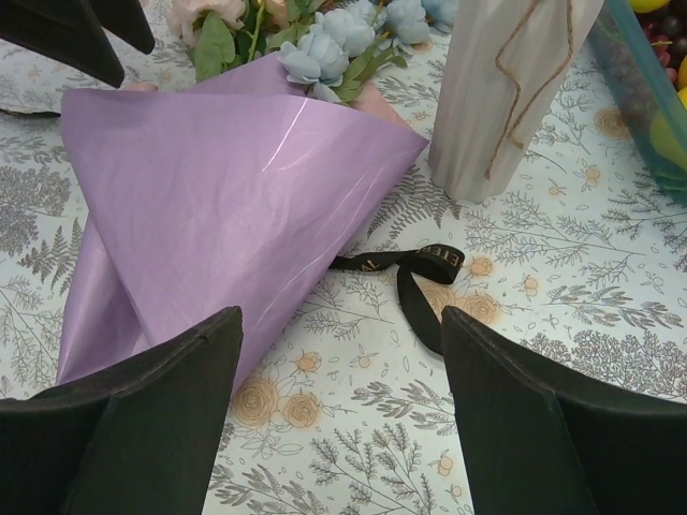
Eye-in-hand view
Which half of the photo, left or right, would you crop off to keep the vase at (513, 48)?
left

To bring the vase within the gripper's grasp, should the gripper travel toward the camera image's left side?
no

